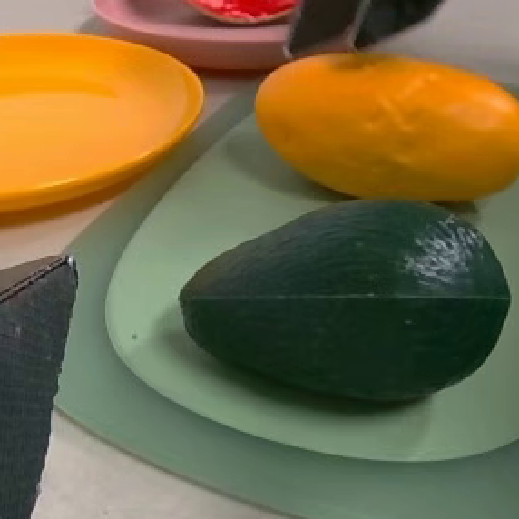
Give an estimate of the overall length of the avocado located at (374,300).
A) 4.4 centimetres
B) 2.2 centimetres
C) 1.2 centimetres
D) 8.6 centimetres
D
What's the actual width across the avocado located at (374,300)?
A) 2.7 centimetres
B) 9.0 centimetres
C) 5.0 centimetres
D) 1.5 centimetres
C
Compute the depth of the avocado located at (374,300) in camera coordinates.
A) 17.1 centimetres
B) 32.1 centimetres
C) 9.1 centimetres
A
